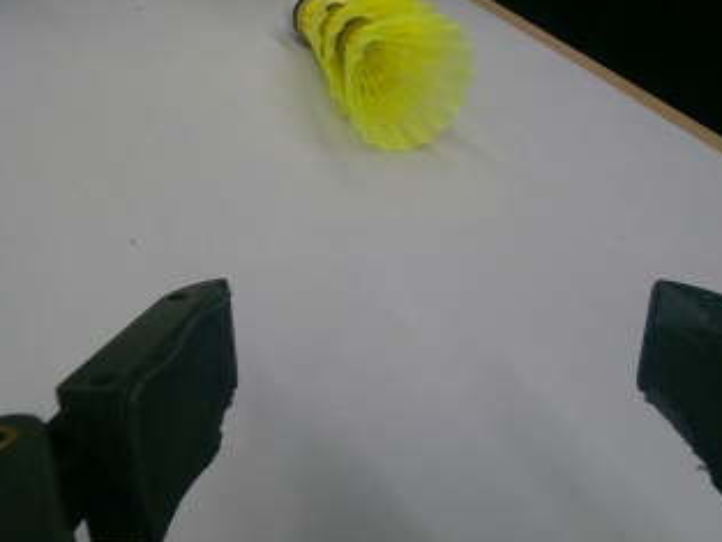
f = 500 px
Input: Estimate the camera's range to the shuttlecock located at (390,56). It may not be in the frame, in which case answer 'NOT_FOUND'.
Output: Roughly 258 millimeters
